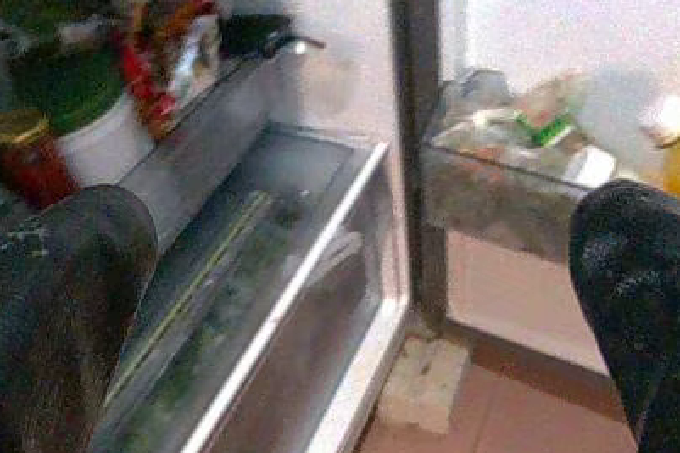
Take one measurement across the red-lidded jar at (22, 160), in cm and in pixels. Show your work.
Actual size ≈ 3.8 cm
Endpoints: (4, 169), (55, 146)
Size in pixels = √((55 − 4)² + (169 − 146)²) = 56 px
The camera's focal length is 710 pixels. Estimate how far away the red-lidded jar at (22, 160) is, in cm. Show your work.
Distance from the camera = focal length × actual size / size in pixels = 710 × 3.8 / 56 = 48.2 cm
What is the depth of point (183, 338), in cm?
59.7
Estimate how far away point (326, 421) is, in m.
0.81
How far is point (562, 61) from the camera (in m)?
0.56
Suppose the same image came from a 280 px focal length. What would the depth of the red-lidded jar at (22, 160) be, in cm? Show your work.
Distance from the camera = focal length × actual size / size in pixels = 280 × 3.8 / 56 = 19.0 cm
